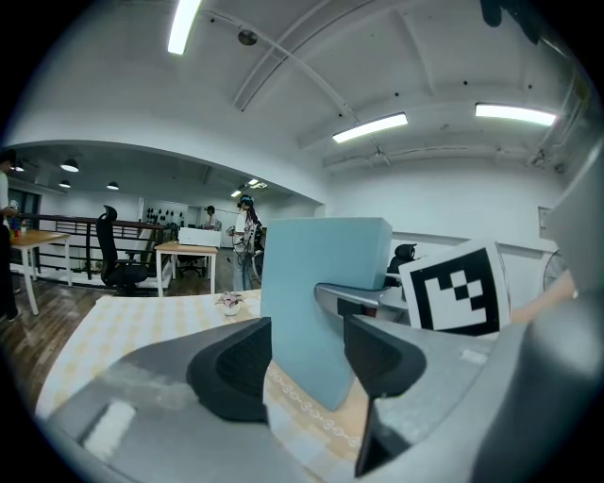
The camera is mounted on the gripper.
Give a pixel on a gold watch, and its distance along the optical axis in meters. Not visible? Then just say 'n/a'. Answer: n/a
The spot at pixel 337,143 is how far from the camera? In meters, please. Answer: 2.78
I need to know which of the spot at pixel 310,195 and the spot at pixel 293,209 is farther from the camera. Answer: spot at pixel 293,209
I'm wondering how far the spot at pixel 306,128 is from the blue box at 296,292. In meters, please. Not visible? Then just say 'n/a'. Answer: 3.55
